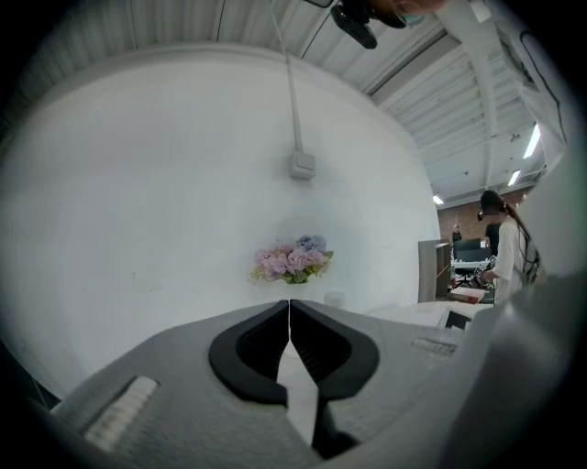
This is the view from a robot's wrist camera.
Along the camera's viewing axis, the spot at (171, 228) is 30.2 cm out.
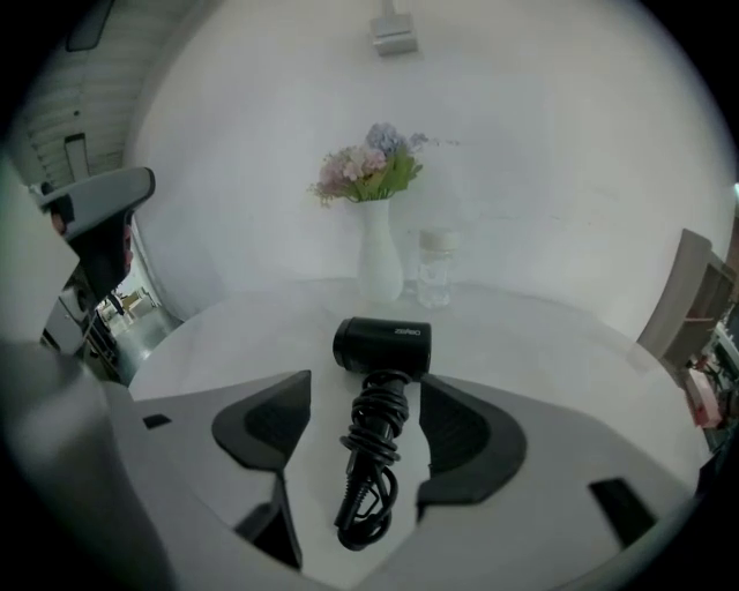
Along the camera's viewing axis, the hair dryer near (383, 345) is 19.6 cm out.
